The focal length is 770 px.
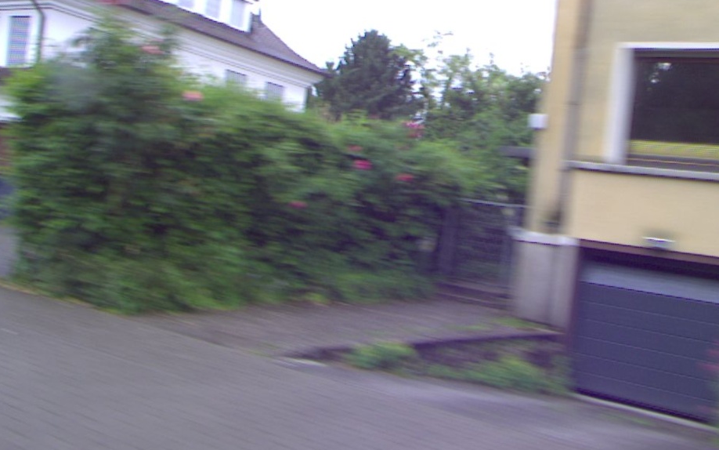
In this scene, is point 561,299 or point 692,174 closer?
point 692,174

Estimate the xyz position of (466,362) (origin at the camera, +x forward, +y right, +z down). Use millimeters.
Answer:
(8701, 1221, 1507)

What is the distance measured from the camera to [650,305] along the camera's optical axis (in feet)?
31.2

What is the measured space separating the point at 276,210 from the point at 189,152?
1385 millimetres

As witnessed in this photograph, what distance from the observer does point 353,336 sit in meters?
8.17

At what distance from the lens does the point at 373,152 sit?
1184 centimetres

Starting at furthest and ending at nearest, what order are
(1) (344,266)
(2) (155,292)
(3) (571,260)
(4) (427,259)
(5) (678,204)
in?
(4) (427,259), (1) (344,266), (3) (571,260), (5) (678,204), (2) (155,292)

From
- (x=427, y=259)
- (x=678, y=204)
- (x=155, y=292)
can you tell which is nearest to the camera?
(x=155, y=292)

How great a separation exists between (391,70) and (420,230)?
29.8m

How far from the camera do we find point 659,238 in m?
9.28

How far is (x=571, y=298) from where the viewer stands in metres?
9.95

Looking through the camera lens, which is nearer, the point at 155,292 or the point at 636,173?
the point at 155,292

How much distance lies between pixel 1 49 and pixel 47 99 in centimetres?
1665

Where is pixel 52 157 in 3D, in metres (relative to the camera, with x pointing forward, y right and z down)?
(9.08, -3.39, -0.73)

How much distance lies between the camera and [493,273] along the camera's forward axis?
1505 cm

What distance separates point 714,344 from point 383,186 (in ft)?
16.5

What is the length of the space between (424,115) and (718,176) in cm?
3480

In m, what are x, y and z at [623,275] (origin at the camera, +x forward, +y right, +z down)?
(9.80, 3.46, 0.64)

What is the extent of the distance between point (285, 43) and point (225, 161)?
22.0m

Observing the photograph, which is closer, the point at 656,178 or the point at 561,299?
the point at 656,178

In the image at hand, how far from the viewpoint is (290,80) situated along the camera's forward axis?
99.0ft

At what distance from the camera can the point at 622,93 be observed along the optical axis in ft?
31.6

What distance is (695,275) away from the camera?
30.5 ft
